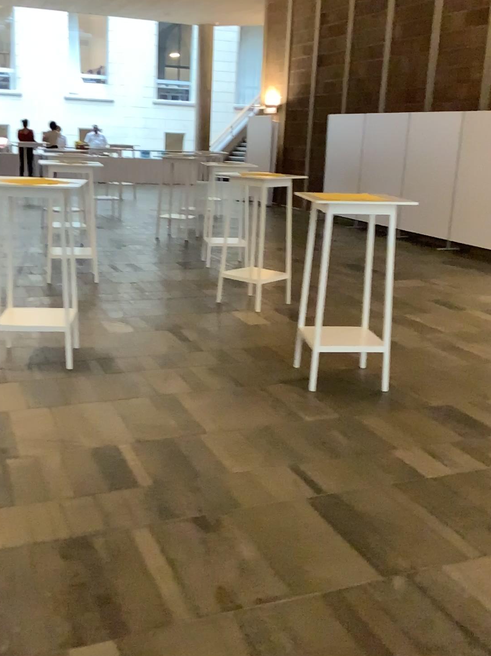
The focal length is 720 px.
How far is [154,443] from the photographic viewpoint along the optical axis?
142 inches

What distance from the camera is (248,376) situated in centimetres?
464

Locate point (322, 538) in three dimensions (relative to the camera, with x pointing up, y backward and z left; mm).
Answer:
(-820, -2848, -301)

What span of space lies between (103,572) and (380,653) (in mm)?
975

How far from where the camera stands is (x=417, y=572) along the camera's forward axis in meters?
2.67

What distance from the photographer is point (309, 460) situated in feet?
11.5

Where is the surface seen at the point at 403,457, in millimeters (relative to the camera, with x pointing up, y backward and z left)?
(-641, -3626, -786)

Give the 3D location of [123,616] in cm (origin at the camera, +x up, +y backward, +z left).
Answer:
(-93, -234, 39)

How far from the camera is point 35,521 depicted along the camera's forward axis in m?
2.85

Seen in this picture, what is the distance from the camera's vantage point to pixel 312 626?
7.69ft

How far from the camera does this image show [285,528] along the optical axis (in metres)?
2.90

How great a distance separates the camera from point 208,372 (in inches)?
183

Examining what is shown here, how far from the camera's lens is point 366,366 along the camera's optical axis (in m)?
4.92

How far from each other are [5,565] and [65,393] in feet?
5.64

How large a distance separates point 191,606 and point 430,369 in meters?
2.99
